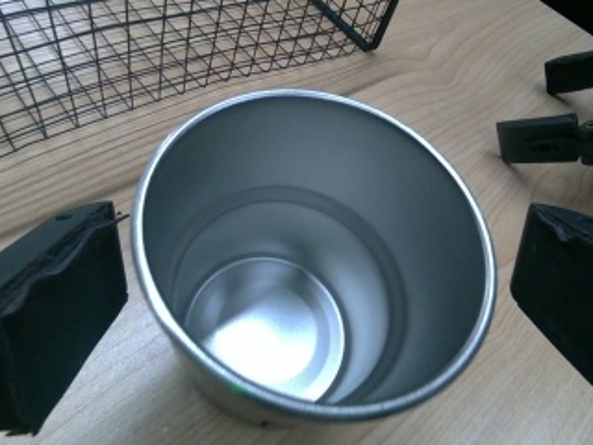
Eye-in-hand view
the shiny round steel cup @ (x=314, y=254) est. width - 75 millimeters
